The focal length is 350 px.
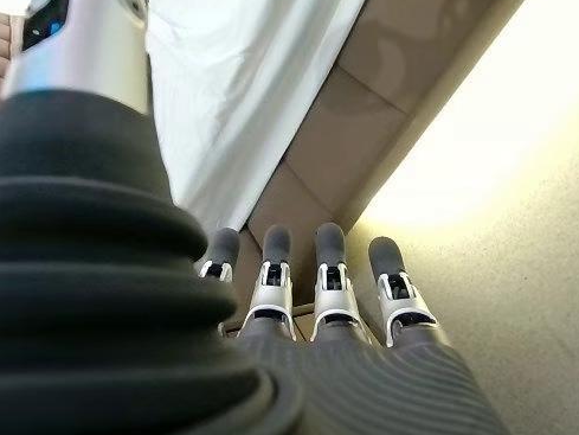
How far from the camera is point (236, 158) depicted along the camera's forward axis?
2.250 feet

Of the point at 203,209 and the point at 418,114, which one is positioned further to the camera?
the point at 203,209

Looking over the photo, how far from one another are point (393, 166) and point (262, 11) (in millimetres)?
330

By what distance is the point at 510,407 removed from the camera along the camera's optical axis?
0.585m

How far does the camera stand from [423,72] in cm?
51.5

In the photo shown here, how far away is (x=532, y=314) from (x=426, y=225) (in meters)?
0.211

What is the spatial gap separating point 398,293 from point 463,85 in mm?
516

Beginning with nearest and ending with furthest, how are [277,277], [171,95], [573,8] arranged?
[277,277] < [573,8] < [171,95]

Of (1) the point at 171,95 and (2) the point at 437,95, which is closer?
(2) the point at 437,95

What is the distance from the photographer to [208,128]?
626 mm

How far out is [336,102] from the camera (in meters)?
0.613

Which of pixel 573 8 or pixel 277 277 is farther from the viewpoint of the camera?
pixel 573 8

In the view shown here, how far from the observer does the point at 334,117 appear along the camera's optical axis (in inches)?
24.40

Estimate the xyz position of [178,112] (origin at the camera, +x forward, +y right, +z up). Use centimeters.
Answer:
(68.2, -22.3, 20.9)

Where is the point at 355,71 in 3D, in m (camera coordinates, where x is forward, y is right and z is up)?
(0.582, 0.108, 0.241)

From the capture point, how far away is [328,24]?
0.567 meters

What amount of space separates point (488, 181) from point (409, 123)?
188 mm

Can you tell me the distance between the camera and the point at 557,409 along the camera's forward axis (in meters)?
0.545

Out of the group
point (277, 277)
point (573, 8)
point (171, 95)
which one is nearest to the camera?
point (277, 277)

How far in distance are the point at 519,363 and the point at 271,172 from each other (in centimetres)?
53.2

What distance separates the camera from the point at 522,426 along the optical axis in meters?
0.574

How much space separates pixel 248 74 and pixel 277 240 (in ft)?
1.589

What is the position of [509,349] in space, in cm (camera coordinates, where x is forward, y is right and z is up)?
(59.2, 34.9, -20.9)
